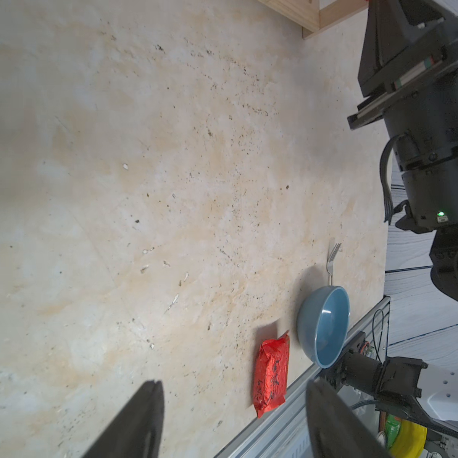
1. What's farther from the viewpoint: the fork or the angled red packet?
fork
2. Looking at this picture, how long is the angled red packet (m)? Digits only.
0.09
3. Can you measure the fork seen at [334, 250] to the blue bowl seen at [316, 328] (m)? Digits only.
0.15
